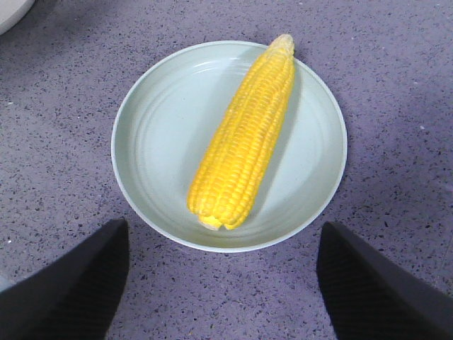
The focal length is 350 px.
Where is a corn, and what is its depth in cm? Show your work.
Pixel: (228, 177)
Edges: (223, 120), (275, 143)
Size in the image = √((275 − 223)² + (143 − 120)²) = 57 px
True size ≈ 4.5 cm
Depth = focal length × true size ÷ size in the image = 350 × 4.5 ÷ 57 = 27.6 cm
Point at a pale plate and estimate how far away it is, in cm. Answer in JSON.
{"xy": [170, 113], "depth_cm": 32.4}
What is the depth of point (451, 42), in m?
0.366
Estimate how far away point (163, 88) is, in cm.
32.8
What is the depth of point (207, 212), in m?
0.253
